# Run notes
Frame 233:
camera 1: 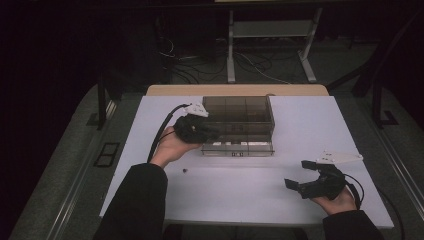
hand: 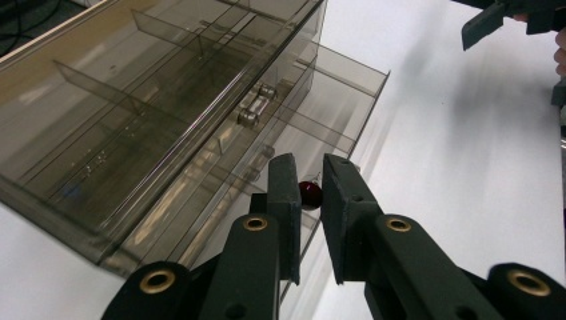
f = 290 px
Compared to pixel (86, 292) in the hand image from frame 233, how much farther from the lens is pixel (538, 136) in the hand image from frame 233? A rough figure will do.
11cm
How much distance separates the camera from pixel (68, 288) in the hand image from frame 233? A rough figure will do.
20cm
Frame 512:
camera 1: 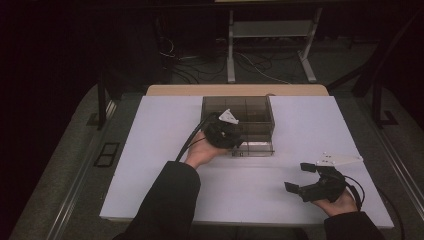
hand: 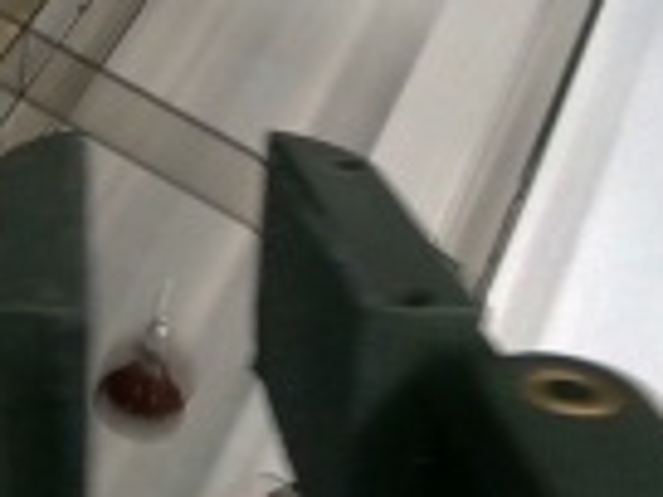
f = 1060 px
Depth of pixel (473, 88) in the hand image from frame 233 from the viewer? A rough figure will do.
34cm
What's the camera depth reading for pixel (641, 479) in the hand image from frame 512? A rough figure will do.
7cm
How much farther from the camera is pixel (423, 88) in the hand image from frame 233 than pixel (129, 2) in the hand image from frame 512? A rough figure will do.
13cm
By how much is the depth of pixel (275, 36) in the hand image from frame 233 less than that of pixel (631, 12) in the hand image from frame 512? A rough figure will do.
4cm
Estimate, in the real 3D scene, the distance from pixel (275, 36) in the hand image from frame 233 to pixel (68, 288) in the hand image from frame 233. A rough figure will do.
22cm
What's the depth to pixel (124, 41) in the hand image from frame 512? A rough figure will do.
21cm
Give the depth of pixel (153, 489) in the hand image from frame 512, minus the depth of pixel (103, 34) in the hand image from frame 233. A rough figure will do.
-4cm
